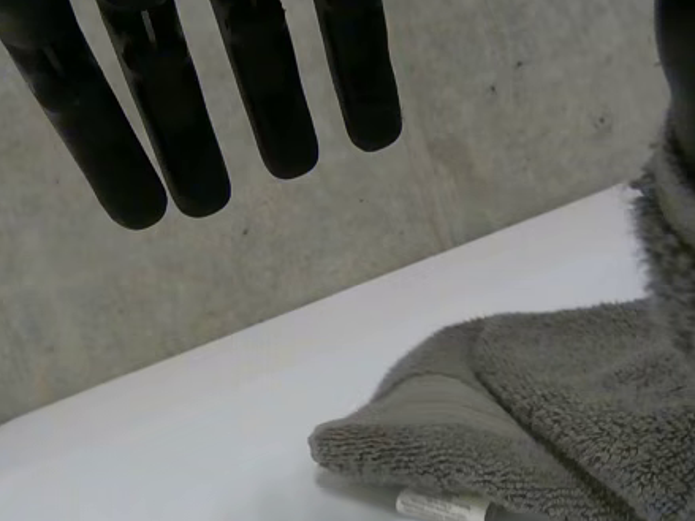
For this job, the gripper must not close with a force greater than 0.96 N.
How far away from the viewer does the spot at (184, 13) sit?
The camera sees the spot at (184, 13) at a depth of 24.3 inches.

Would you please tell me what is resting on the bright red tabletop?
The tabletop is actually white rather than red, and a towel is resting on it.

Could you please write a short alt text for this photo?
Black robotic fingers reach over a table where a grey towel lies.

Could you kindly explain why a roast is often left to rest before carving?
Resting lets the juices settle back through the meat, so less is lost when it is carved.

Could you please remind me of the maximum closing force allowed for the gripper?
The maximum closing force allowed is 0.96 N.

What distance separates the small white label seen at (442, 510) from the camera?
Along the camera's viewing axis, the small white label seen at (442, 510) is 10.7 inches out.

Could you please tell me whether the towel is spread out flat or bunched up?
Bunched up

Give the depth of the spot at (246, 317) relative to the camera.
The z-distance from the camera to the spot at (246, 317) is 27.0 inches.

